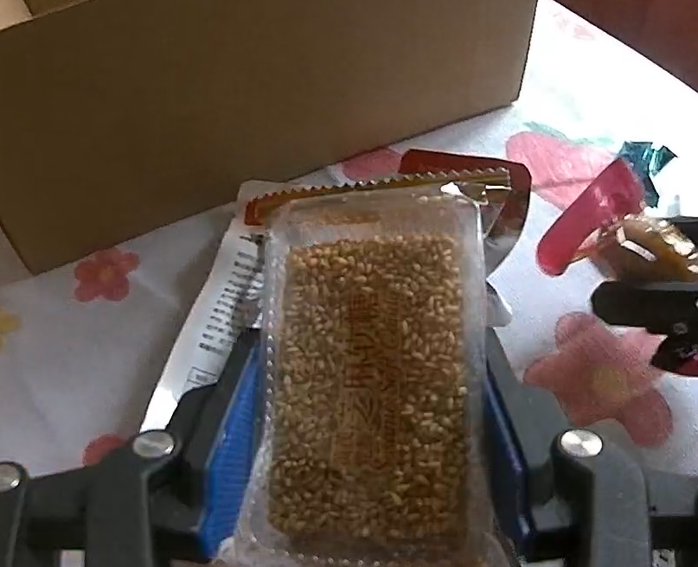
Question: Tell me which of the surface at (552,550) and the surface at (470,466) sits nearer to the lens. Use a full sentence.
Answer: Looking at the surface at (552,550) and the surface at (470,466), the camera sits closer to the surface at (552,550).

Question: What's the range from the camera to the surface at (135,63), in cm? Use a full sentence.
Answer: The depth of the surface at (135,63) is 18.1 centimetres.

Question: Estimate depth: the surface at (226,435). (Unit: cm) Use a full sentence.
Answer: From the lens, the surface at (226,435) is about 9.1 centimetres away.

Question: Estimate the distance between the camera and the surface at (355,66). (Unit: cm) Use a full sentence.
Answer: Along the camera's viewing axis, the surface at (355,66) is 23.6 centimetres out.

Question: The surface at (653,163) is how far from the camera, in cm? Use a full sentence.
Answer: From the lens, the surface at (653,163) is about 25.6 centimetres away.

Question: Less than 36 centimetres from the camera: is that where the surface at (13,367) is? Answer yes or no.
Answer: Yes.

